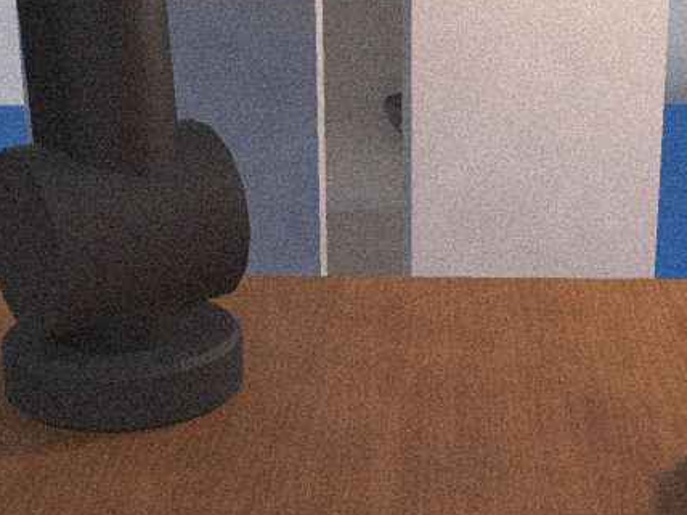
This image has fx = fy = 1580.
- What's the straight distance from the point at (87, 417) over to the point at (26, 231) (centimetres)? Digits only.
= 10.2
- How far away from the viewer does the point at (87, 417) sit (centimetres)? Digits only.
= 81.8
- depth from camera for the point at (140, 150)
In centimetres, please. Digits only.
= 81.2
